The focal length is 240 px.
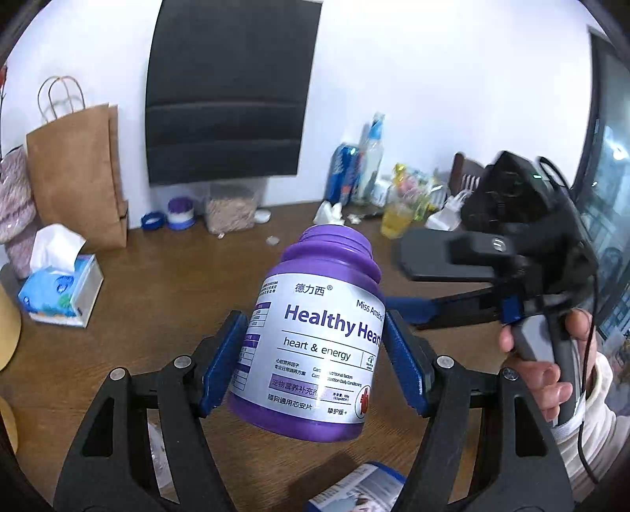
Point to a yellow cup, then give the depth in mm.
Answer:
(396, 221), 540 mm

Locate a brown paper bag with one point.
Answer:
(79, 173)

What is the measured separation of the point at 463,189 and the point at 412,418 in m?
0.974

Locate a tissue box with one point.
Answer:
(59,288)

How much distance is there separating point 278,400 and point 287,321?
30 mm

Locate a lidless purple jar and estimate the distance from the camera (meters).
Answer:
(315, 347), 0.082 meters

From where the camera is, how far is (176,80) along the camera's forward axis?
235mm

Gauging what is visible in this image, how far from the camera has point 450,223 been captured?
618 mm

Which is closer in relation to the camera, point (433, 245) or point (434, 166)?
point (433, 245)

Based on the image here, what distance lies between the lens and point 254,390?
7.7cm

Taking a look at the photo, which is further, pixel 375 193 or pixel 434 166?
pixel 434 166

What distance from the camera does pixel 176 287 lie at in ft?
1.042

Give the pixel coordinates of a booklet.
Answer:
(354, 492)

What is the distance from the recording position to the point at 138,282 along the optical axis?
303 millimetres

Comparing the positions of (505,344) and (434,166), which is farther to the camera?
(434,166)

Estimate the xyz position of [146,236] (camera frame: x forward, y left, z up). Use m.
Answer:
(0.399, 0.331, 0.029)

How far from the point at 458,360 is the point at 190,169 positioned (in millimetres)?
496

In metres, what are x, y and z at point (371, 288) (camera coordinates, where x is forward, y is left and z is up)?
(0.103, -0.025, -0.016)

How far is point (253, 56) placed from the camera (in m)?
0.263

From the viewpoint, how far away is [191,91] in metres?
0.257

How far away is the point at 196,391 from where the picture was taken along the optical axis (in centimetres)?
6.3

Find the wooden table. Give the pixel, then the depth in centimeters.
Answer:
(158, 295), 29.5 centimeters

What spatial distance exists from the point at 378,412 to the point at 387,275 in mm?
263
